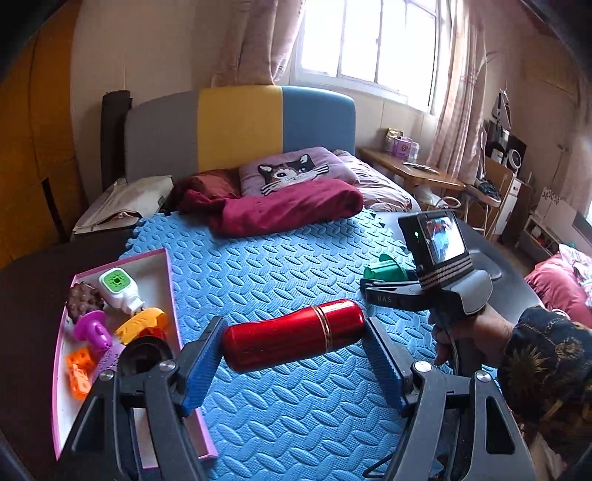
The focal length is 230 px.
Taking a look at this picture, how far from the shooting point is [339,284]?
0.34 m

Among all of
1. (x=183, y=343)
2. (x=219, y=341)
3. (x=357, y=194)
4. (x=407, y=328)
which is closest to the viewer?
(x=219, y=341)

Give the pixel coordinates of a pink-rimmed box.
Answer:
(168, 281)

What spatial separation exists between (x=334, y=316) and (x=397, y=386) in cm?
5.1

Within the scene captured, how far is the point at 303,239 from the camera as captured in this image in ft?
1.39

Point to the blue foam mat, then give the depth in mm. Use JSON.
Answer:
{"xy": [280, 259], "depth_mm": 370}

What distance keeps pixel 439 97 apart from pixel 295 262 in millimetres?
1876

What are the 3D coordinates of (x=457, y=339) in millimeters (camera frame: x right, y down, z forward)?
(174, 86, 184)

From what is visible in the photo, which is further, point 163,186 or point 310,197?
point 163,186

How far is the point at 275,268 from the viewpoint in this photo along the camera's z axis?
1.162ft

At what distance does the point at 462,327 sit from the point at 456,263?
0.224 ft

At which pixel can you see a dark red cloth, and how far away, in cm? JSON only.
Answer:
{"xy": [273, 207], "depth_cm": 44.3}

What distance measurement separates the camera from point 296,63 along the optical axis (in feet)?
3.10

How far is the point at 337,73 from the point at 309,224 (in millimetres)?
1238

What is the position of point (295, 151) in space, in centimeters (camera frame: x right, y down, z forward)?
(0.7, -48.7, 95.1)

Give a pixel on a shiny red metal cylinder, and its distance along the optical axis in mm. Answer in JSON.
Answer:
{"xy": [293, 335], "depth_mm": 105}

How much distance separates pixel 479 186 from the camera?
49.34 inches

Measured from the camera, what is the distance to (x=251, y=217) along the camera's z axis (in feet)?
1.36

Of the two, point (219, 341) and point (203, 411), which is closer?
point (219, 341)

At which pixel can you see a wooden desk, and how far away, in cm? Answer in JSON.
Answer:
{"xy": [410, 170], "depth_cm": 100.6}

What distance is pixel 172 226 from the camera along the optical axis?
0.43 m

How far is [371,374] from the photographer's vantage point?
8.81 inches
